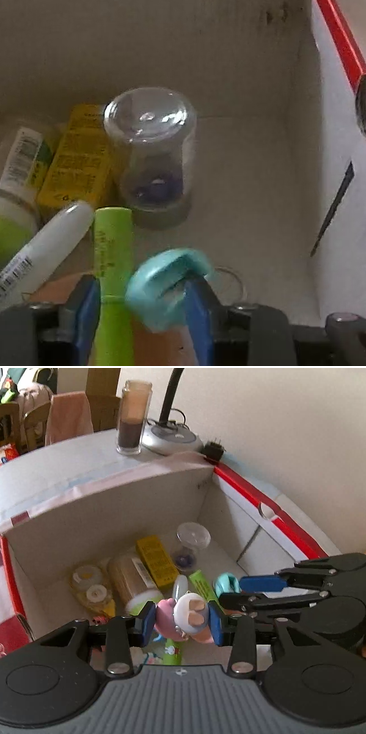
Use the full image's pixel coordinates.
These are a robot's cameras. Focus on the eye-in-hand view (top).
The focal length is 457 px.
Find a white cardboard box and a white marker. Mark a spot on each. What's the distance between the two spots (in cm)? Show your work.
White cardboard box: pixel (63, 38), depth ≈ 24.1 cm
White marker: pixel (38, 258), depth ≈ 19.4 cm
Offset across the image ≈ 11.3 cm
Depth offset = 24.1 - 19.4 = 4.7 cm
Straight-line distance = sqrt(offset across the image^2 + depth offset^2) = sqrt(11.3^2 + 4.7^2) = 12.2 cm
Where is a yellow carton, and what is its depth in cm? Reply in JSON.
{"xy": [75, 160], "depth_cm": 23.3}
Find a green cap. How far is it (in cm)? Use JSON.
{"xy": [4, 233], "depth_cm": 20.7}
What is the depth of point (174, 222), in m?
0.237
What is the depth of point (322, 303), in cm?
19.7
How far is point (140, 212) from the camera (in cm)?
22.8
